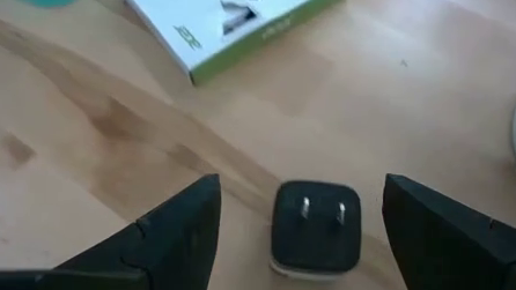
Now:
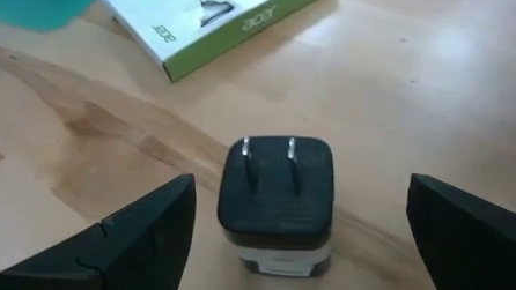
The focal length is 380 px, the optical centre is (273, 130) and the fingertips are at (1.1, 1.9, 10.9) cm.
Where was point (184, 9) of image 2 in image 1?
[205, 10]
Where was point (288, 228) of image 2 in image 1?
[325, 264]
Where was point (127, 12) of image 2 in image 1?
[146, 4]
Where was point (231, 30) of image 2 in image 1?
[253, 40]
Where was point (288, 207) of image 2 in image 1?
[326, 247]
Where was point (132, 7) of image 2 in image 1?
out of view
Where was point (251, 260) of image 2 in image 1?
[284, 273]
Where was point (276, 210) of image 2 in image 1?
[317, 249]
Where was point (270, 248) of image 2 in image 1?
[305, 271]
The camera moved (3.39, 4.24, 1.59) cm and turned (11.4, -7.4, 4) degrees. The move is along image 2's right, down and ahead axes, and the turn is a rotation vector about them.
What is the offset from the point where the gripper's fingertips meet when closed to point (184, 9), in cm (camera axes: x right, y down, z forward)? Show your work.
Same point in image 1: (205, 10)
Lens distortion: small
With the camera's turn undone = (205, 10) rotated by (-11.4, 7.4, -4) degrees = (251, 93)
Shift in y = 93 - 9 = 84 px
Pixels from centre = 93 - 130 = -37 px
Depth = (focal length * move down - pixels from centre * move ahead) / shift = (380 * 4.24 - (-37) * 1.59) / 84 = (1611.2 - (-58.83)) / 84 = 1670.03 / 84 = 19.9 cm
Right of the camera = (x - centre x) * depth / focal length = (184 - 273) * 19.9 / 380 = -4.7 cm
Down from the camera = (y - centre y) * depth / focal length = (9 - 130) * 19.9 / 380 = -6.3 cm
From the fingertips = (right, down, depth) - fingertips = (-4.7, -6.3, 19.9) - (1.1, 1.9, 10.9) = (-5.8, -8.2, 9.0) cm
Between the fingers? no
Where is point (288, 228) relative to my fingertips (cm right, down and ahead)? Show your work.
Same point in image 1: (325, 264)
Lens distortion: small
With the camera's turn undone = (325, 264) rotated by (-11.4, 7.4, -4) degrees = (398, 356)
Shift in y = 356 - 228 = 128 px
Pixels from centre = 356 - 130 = 226 px
Depth = (focal length * move down - pixels from centre * move ahead) / shift = (380 * 4.24 - 226 * 1.59) / 128 = (1611.2 - 359.34) / 128 = 1251.86 / 128 = 9.8 cm
Right of the camera = (x - centre x) * depth / focal length = (288 - 273) * 9.8 / 380 = 0.4 cm
Down from the camera = (y - centre y) * depth / focal length = (228 - 130) * 9.8 / 380 = 2.5 cm
From the fingertips = (right, down, depth) - fingertips = (0.4, 2.5, 9.8) - (1.1, 1.9, 10.9) = (-0.7, 0.6, -1.1) cm
Between the fingers? yes
